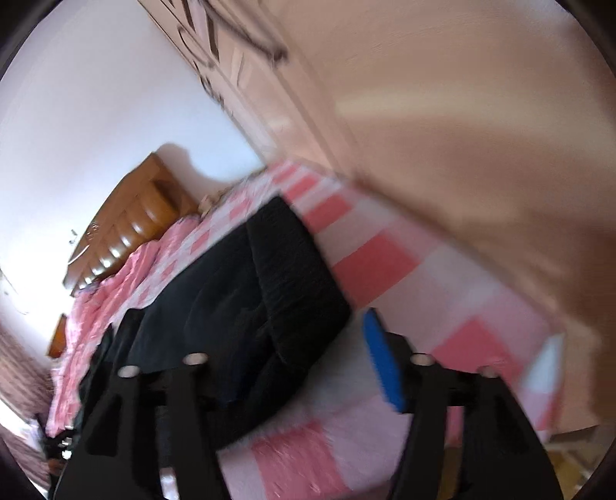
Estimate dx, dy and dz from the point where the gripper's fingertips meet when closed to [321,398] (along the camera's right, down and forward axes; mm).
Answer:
(6, 53, 1)

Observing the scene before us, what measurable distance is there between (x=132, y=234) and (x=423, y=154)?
2018 mm

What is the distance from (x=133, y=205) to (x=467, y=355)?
2.022m

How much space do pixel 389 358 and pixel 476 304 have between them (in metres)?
0.080

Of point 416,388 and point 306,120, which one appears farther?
point 306,120

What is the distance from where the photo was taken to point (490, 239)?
0.115m

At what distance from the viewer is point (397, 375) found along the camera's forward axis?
0.071 meters

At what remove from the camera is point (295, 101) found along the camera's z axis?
24.8 cm

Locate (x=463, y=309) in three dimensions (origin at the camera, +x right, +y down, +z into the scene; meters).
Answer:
(0.093, 0.032, 0.120)

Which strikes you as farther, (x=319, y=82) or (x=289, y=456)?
(x=319, y=82)

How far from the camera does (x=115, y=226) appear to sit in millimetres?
1445

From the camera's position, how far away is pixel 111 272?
1.544 m

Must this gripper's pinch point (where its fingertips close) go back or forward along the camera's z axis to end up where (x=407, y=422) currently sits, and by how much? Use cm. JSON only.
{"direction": "back", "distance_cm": 3.5}

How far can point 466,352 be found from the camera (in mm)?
102

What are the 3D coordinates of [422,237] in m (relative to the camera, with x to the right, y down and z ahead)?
(0.089, -0.014, 0.174)

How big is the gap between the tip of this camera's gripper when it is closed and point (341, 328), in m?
0.032

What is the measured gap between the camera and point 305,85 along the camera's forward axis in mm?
195

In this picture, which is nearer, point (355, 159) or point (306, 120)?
point (355, 159)

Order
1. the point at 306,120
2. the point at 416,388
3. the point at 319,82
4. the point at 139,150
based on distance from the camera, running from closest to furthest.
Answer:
1. the point at 416,388
2. the point at 319,82
3. the point at 306,120
4. the point at 139,150

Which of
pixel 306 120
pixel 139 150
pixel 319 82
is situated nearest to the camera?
pixel 319 82

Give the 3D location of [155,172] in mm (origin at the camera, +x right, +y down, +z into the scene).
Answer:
(-1155, -628, 1425)

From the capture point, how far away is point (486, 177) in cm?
9.1

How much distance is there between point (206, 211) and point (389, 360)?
1.788 metres

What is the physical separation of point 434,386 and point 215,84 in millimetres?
1094

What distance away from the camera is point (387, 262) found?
0.583 feet

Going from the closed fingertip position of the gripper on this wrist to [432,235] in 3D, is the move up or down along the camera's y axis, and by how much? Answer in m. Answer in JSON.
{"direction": "up", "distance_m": 0.053}

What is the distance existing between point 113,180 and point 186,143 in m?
0.721
